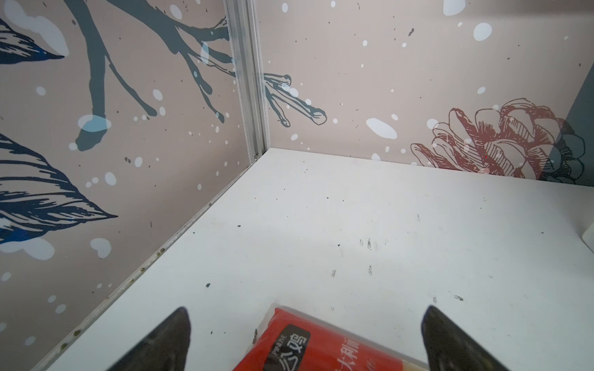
Compared with the red-ended pack near (x=318, y=361), is the spot at pixel (x=393, y=7) farther from the camera?
Yes.
farther from camera: the spot at pixel (x=200, y=344) or the spot at pixel (x=386, y=66)?
The spot at pixel (x=386, y=66).
Looking at this photo, is the spot at pixel (x=202, y=154) or the spot at pixel (x=265, y=209) farther from where the picture was taken?
The spot at pixel (x=202, y=154).
Find the distance between the spot at pixel (x=295, y=367) and the camera. I need it in millimeters.
155 millimetres.
